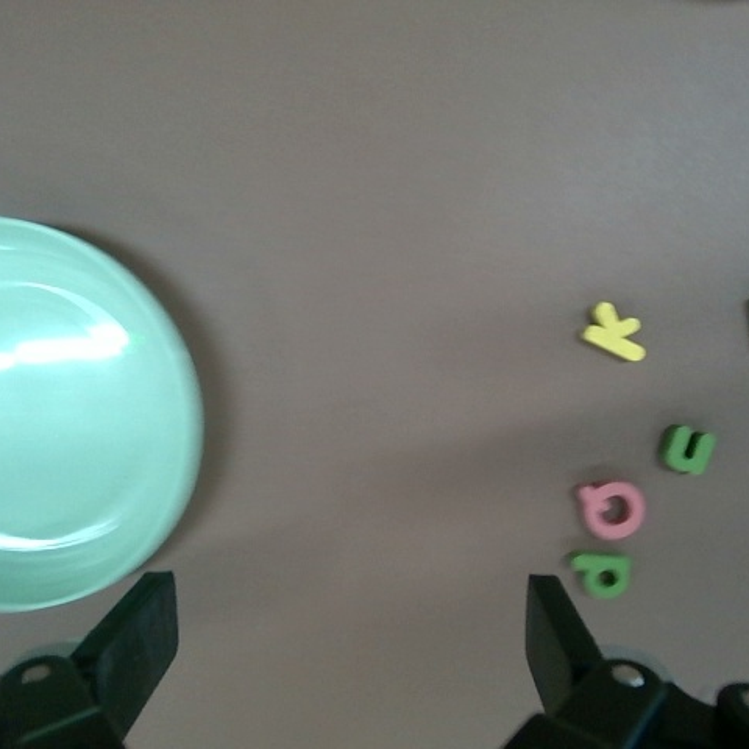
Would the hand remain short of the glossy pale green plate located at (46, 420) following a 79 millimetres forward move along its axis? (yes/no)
Yes.
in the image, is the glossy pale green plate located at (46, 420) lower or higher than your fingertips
Higher.
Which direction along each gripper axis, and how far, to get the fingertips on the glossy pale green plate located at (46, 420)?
Left 173 millimetres, up 27 millimetres and forward 160 millimetres.
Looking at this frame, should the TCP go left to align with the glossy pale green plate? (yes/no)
Yes.
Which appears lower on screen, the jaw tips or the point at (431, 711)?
The point at (431, 711).
